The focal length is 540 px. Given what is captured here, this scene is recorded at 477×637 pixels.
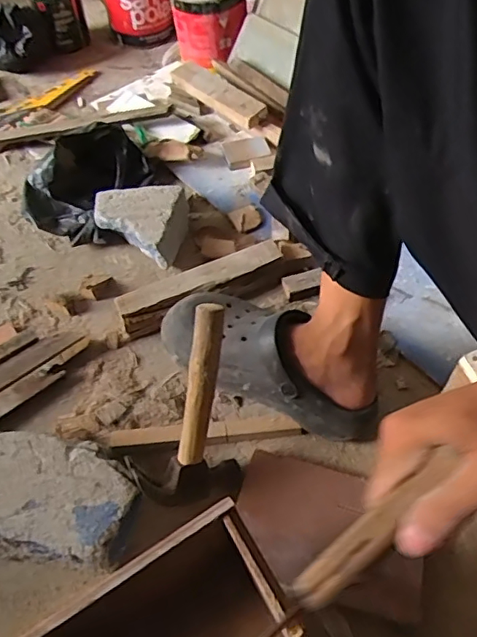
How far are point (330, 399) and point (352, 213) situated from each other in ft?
0.714

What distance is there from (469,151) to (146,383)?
47.5 cm

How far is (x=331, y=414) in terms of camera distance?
0.602 m

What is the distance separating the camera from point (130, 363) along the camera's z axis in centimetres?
71.6

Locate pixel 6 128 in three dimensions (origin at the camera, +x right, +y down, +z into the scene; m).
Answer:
(-0.423, -0.347, 0.991)

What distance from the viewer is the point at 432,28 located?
370 mm

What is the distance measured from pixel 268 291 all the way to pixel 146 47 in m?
0.749

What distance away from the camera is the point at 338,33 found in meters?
0.421

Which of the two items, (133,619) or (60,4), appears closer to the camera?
(133,619)

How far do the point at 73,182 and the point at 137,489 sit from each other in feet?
1.740

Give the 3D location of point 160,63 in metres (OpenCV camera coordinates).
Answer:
(-0.172, -0.566, 1.185)

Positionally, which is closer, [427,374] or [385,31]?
[385,31]

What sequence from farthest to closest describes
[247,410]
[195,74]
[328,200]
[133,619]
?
[195,74] > [247,410] > [328,200] > [133,619]

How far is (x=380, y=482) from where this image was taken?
30.6cm

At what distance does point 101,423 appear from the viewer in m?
0.664

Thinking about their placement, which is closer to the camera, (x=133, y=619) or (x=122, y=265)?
(x=133, y=619)

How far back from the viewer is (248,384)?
63.0 centimetres

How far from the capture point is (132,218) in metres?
0.778

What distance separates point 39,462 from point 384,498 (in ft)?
1.304

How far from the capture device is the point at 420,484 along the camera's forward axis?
0.962 feet

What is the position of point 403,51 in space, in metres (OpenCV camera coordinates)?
(0.121, -0.195, 0.382)

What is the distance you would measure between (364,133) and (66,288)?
0.512 m

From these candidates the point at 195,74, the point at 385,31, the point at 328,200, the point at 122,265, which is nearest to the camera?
the point at 385,31
